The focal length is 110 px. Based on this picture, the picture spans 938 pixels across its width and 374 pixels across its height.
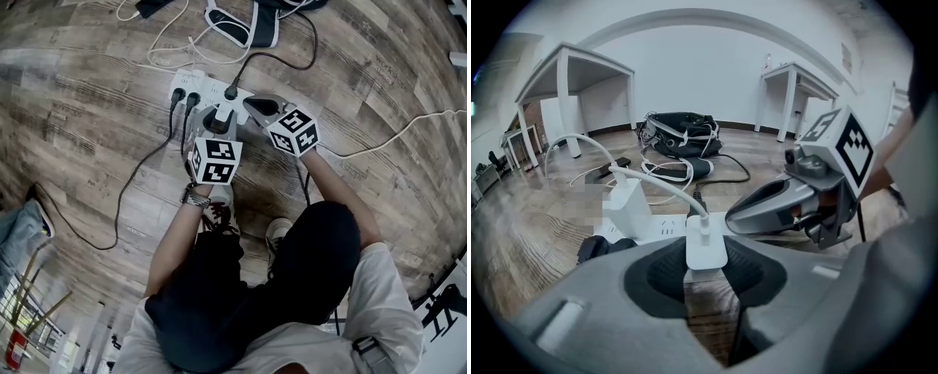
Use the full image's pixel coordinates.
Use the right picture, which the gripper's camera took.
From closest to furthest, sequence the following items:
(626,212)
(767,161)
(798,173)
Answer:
(626,212)
(798,173)
(767,161)

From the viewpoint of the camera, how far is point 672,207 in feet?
0.699

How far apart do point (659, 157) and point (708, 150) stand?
197mm

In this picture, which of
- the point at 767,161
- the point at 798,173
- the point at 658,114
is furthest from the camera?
the point at 658,114

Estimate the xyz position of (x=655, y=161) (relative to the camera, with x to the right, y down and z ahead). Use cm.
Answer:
(-18.4, -8.6, 39.2)

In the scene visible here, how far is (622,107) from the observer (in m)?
1.062

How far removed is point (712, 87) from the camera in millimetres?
1040

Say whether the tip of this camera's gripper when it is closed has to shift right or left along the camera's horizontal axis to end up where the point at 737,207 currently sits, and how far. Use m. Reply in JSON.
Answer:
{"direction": "right", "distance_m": 0.037}

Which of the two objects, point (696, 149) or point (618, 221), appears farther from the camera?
point (696, 149)

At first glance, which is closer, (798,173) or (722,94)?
(798,173)

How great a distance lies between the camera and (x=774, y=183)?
14.1 cm

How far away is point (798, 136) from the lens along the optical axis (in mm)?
1361

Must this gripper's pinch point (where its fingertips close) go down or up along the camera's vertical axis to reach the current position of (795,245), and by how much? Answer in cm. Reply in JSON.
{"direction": "down", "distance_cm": 5.4}

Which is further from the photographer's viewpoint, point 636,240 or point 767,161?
point 767,161

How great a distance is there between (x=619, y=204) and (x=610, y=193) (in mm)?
26

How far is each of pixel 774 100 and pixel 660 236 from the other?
6.026 ft

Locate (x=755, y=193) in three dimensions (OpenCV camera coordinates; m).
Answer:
(0.073, 0.012, 0.148)

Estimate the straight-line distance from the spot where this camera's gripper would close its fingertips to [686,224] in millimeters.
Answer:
50

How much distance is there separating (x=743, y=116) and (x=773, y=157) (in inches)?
42.18

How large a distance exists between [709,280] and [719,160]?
373 millimetres

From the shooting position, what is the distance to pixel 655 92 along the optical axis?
1.023 m

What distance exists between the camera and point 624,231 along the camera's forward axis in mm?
105

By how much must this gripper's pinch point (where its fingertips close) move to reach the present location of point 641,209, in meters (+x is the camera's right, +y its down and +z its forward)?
(-0.085, -0.023, 0.016)

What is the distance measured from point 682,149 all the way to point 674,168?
0.082m

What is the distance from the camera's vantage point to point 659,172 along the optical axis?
287 millimetres

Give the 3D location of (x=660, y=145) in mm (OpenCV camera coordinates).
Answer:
(-188, -168, 443)

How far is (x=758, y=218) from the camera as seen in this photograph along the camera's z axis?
108 millimetres
